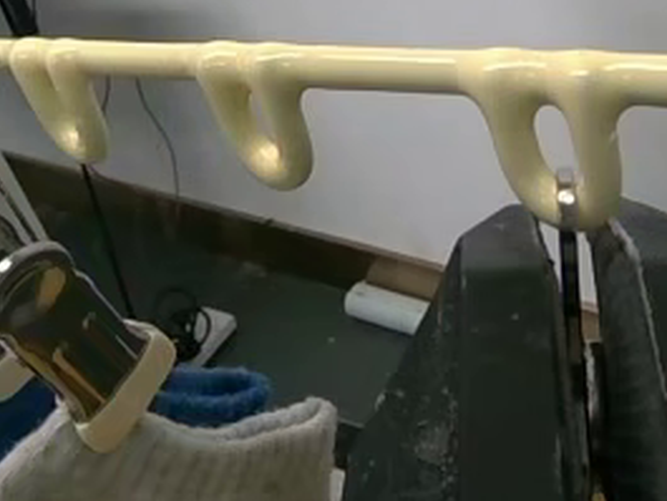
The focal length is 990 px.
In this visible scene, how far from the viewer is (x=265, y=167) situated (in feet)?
0.399

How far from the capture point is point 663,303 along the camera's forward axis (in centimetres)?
7.6

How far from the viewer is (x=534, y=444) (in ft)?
0.214

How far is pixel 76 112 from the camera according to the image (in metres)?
0.135

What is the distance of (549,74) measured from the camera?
9.2cm

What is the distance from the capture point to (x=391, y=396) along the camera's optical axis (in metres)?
0.076

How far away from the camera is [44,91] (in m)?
0.134

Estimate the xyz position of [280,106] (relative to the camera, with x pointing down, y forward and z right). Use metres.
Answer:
(-0.016, 0.111, -0.006)

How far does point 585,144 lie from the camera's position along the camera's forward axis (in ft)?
0.306

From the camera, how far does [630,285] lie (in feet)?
0.263
